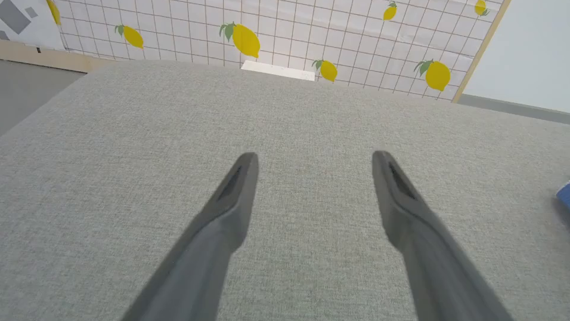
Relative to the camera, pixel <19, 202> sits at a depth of 0.206 meters.
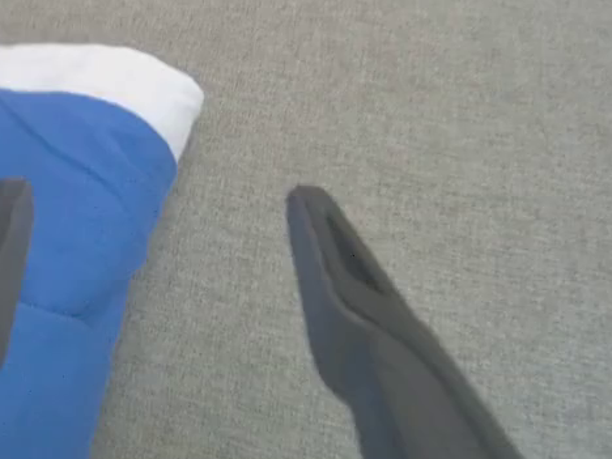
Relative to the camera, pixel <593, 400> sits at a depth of 0.216 meters.
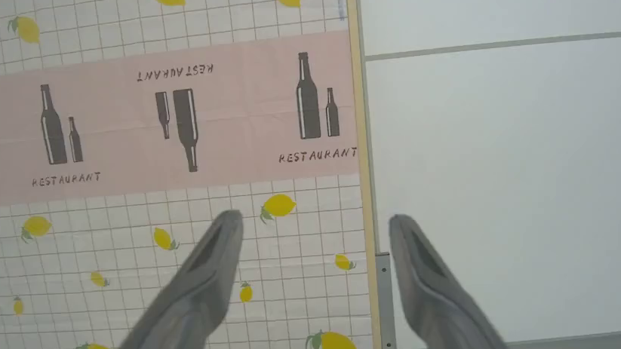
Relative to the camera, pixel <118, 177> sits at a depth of 0.847 meters.
